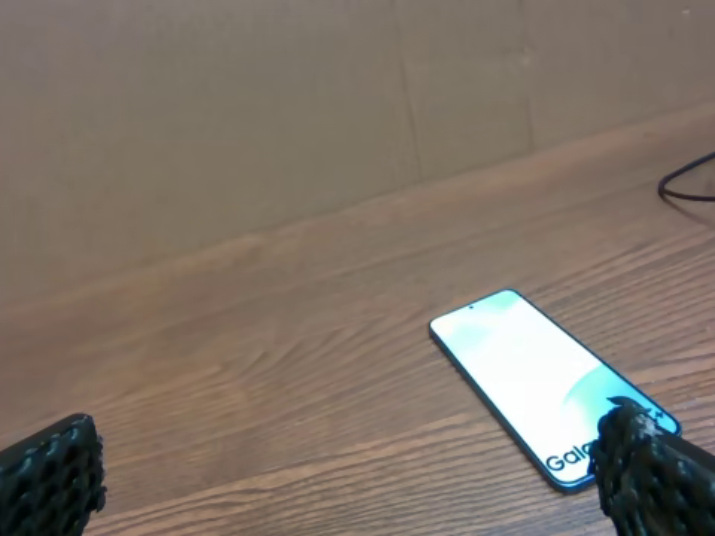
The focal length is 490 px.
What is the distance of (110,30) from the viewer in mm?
508

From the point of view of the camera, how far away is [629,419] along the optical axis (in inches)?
3.52

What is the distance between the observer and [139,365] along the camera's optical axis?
43.9 centimetres

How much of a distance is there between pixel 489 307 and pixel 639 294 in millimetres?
108

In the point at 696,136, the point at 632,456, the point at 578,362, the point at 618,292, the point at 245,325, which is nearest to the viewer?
the point at 632,456

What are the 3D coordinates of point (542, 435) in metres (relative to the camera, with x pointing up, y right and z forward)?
(-0.094, 0.103, 0.274)

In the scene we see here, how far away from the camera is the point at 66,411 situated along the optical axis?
15.93 inches

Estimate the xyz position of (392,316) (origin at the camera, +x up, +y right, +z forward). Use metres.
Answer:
(-0.041, 0.029, 0.410)

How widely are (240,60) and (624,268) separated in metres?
0.444

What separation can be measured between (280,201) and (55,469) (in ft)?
1.866

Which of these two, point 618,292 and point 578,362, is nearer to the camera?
point 578,362

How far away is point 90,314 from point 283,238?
0.243 m

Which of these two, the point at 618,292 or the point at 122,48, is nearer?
the point at 618,292

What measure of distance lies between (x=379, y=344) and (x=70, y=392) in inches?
11.32

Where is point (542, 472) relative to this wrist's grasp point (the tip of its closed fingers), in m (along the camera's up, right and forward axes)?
(-0.075, 0.104, 0.165)

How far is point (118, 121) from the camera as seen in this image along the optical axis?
551 millimetres

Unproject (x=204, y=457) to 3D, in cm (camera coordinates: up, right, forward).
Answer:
(-13.0, -10.5, 32.6)

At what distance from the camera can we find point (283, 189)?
61.8 centimetres

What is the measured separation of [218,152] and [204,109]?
5.2 cm

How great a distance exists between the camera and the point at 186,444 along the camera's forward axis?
1.119 feet

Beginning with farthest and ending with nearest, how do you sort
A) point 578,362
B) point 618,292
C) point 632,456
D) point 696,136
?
point 696,136
point 618,292
point 578,362
point 632,456

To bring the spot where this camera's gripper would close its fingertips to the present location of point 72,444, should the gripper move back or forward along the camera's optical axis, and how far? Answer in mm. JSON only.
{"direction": "back", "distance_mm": 21}

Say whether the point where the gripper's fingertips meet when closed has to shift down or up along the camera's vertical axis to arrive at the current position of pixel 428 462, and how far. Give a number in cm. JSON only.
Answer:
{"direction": "down", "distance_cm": 8.0}

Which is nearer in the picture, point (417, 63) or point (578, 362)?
point (578, 362)

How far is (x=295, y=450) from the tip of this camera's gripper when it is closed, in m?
0.237

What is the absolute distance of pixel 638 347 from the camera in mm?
322

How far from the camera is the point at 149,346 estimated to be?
1.516ft
